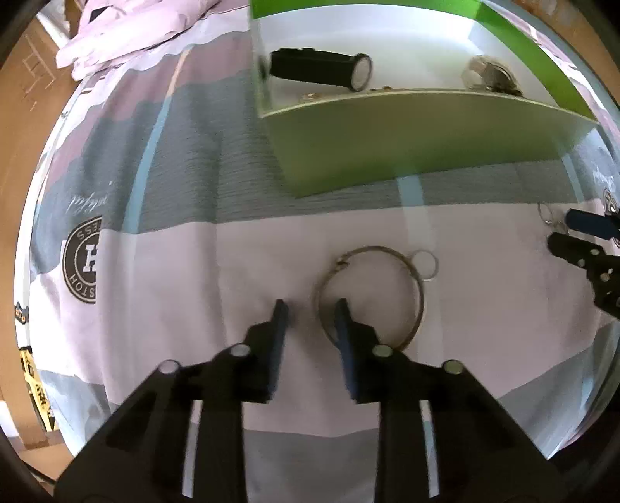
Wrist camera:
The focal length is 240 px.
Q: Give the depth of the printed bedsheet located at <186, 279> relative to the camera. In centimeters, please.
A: Roughly 13.7 centimeters.
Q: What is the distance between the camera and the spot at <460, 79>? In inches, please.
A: Roughly 6.1 inches.
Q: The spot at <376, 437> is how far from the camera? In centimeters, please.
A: Roughly 10.4 centimeters.
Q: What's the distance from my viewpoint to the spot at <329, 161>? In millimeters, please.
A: Roughly 109 millimeters.
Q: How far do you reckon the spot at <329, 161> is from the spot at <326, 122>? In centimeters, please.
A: Roughly 2.9 centimeters.
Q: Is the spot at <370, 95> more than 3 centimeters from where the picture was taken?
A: Yep.
